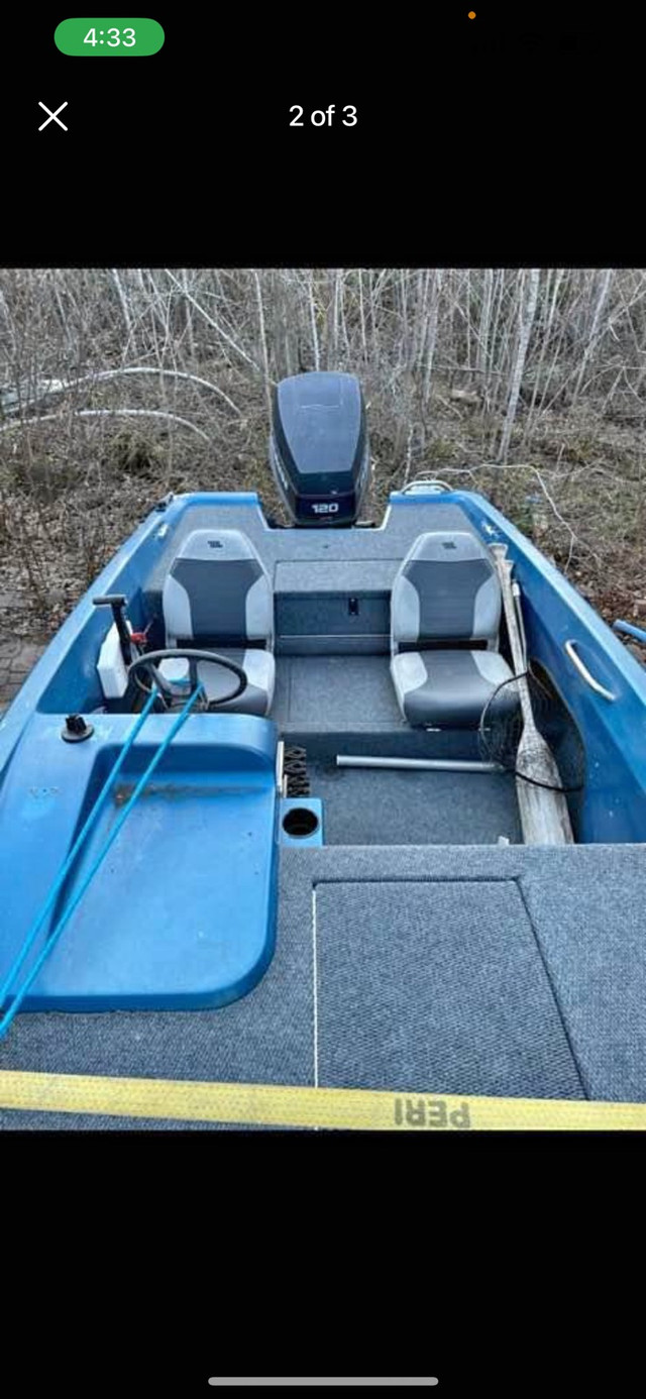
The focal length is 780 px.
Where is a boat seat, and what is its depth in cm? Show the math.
Position in the image: (446, 631)
Endpoints: (443, 728), (447, 533)
Span in pixels = √((447 - 443)² + (728 - 533)²) = 195 px
Real span ≈ 71.1 cm
Distance = focal length · real span / span in pixels = 780 · 71.1 / 195 = 284.4 cm
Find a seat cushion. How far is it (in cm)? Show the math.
Position in the image: (446, 685)
Endpoints: (396, 691), (511, 677)
Span in pixels = √((511 - 396)² + (691 - 677)²) = 116 px
Real span ≈ 41.0 cm
Distance = focal length · real span / span in pixels = 780 · 41.0 / 116 = 275.7 cm
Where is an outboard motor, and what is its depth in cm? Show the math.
Position in the image: (320, 448)
Endpoints: (316, 373), (326, 525)
Span in pixels = √((326 - 316)² + (525 - 373)²) = 152 px
Real span ≈ 66.4 cm
Distance = focal length · real span / span in pixels = 780 · 66.4 / 152 = 340.7 cm
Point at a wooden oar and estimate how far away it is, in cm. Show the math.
Position in the image: (533, 743)
Endpoints: (500, 544), (550, 844)
Span in pixels = √((550 - 500)² + (844 - 544)²) = 304 px
Real span ≈ 95.1 cm
Distance = focal length · real span / span in pixels = 780 · 95.1 / 304 = 244.0 cm
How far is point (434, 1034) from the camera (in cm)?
131.5
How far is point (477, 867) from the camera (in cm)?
156.5
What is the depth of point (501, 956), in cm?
141.7
